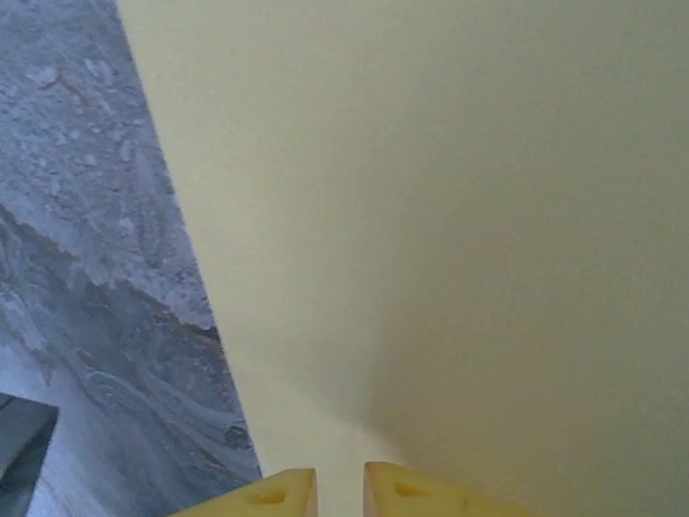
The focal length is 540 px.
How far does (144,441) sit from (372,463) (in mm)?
104

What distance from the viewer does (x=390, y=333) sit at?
95 mm

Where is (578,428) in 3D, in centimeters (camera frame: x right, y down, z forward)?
(3.5, 2.6, 8.0)

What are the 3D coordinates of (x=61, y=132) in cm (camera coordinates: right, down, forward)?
(-7.2, -3.2, 13.8)

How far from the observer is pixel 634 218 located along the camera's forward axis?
0.223ft

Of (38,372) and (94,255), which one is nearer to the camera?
(94,255)

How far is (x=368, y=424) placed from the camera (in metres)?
0.105

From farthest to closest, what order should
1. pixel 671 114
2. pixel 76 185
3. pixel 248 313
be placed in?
pixel 76 185, pixel 248 313, pixel 671 114

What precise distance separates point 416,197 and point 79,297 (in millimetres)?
119

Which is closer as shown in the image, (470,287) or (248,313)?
(470,287)

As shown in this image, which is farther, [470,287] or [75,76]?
[75,76]

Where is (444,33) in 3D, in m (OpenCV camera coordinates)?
(0.013, -0.030, 0.075)

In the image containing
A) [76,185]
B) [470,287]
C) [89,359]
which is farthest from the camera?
[89,359]

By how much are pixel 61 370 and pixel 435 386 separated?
147mm

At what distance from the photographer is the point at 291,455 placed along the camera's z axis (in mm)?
122

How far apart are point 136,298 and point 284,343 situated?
0.170ft

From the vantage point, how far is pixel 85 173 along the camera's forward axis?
13.7 centimetres

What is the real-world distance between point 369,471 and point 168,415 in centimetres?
8.5

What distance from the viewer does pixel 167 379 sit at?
14.4 centimetres

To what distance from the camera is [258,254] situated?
0.357 feet

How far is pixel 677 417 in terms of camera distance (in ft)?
0.234

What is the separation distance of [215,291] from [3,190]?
0.095 m

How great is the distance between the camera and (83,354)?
17.0cm
